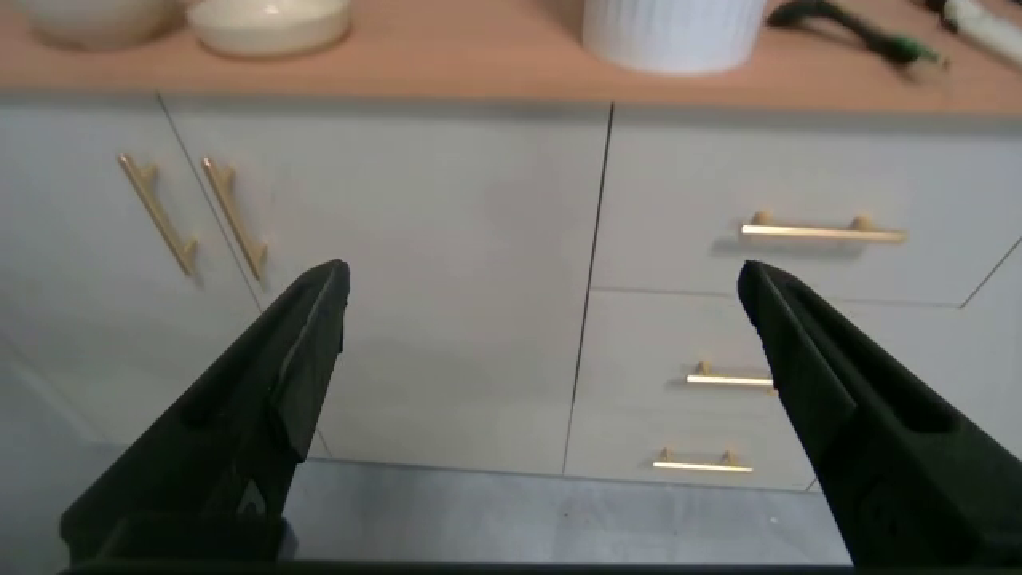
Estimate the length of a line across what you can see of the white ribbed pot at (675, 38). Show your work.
Actual size ≈ 12.7 cm
Endpoints: (582, 38), (756, 38)
Size in pixels = 756 − 582 = 174 px
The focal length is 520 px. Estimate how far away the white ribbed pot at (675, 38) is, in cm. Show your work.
Depth = focal length × actual size / size in pixels = 520 × 12.7 / 174 = 38.0 cm
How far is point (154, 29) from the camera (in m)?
0.428
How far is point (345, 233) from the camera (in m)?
0.497
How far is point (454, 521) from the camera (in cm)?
84.3
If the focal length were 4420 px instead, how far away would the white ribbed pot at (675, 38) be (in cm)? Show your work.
Depth = focal length × actual size / size in pixels = 4420 × 12.7 / 174 = 322.6 cm
